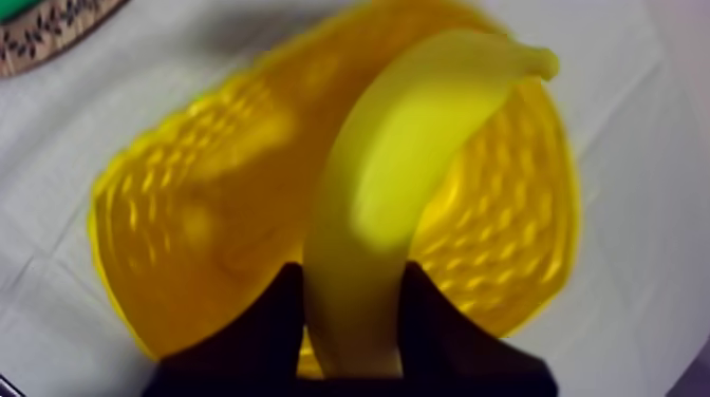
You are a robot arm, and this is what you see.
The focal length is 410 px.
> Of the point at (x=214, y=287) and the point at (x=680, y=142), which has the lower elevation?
point at (x=680, y=142)
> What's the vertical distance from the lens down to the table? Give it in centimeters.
25.7
